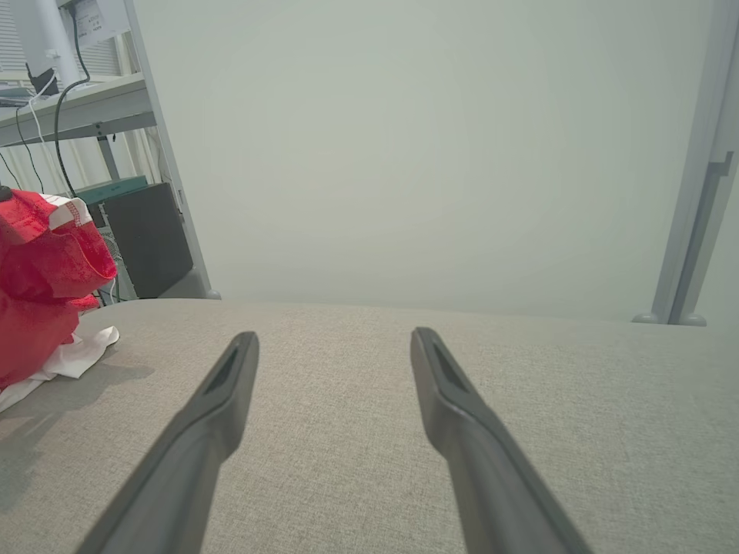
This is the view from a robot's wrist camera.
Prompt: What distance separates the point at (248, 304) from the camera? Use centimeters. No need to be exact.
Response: around 54 cm

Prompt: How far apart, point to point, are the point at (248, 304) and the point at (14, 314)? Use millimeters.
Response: around 272 mm

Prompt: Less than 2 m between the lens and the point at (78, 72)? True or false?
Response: true

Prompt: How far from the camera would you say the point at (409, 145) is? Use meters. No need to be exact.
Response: around 0.69 m

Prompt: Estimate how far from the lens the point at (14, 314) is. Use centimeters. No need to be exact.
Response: around 32 cm

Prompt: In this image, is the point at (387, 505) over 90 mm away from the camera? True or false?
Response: true

